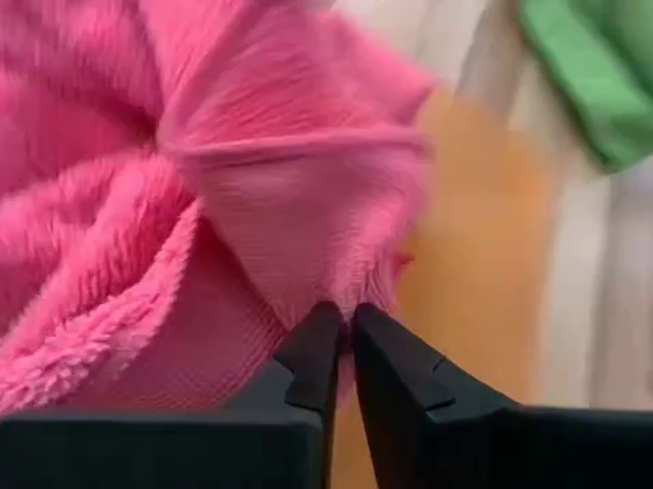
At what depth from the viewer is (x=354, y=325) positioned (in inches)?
3.77

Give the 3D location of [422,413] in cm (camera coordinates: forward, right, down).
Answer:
(6.0, 1.3, 2.3)

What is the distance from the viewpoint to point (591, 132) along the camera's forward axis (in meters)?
0.31

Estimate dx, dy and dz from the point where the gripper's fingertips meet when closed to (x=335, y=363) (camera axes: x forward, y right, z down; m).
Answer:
(-0.033, -0.004, 0.001)

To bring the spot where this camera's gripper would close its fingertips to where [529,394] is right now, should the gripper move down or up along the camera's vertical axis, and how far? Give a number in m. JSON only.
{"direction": "down", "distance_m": 0.057}

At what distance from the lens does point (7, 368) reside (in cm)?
8.2

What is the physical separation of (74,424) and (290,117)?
78 mm

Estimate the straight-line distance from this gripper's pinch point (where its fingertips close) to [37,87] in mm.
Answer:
111

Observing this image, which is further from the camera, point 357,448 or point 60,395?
point 357,448

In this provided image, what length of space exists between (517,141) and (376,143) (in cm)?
22.5

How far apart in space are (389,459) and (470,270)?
0.17 m

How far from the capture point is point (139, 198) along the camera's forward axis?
0.11 metres

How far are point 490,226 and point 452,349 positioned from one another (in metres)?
0.08

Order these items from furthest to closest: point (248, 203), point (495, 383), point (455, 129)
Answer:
point (455, 129)
point (495, 383)
point (248, 203)

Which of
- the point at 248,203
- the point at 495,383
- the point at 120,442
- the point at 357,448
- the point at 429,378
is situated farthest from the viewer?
the point at 495,383

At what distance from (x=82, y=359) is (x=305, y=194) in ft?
0.18

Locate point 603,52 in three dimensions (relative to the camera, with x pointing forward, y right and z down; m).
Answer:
(0.313, 0.192, -0.134)

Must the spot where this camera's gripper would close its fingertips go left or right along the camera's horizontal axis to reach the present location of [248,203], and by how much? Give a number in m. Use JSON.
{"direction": "left", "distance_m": 0.022}

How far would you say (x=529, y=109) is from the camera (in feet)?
1.00

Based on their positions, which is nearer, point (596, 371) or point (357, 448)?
point (357, 448)

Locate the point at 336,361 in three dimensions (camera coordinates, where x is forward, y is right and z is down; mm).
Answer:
(80, 2, 21)

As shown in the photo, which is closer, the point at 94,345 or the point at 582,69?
the point at 94,345

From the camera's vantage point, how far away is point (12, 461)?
3.3 centimetres

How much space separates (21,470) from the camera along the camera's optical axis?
1.32 inches

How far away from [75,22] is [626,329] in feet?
1.05

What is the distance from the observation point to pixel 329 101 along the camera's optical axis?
102 millimetres

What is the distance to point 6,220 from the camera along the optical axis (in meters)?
0.10
